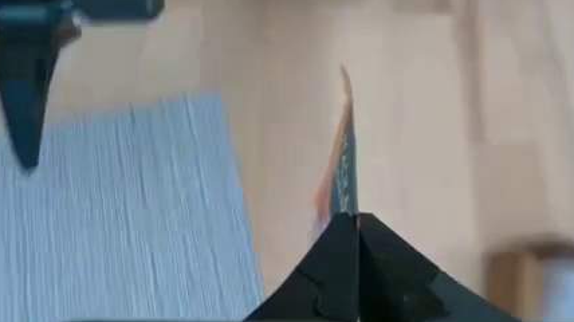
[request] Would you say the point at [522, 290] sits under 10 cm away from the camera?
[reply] Nope
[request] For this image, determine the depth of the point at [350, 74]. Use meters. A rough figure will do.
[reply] 0.30 m
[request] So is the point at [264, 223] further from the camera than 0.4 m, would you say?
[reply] Nope
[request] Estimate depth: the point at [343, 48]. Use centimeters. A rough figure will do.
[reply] 31 cm
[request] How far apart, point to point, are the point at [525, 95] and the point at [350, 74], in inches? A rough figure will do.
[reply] 5 in
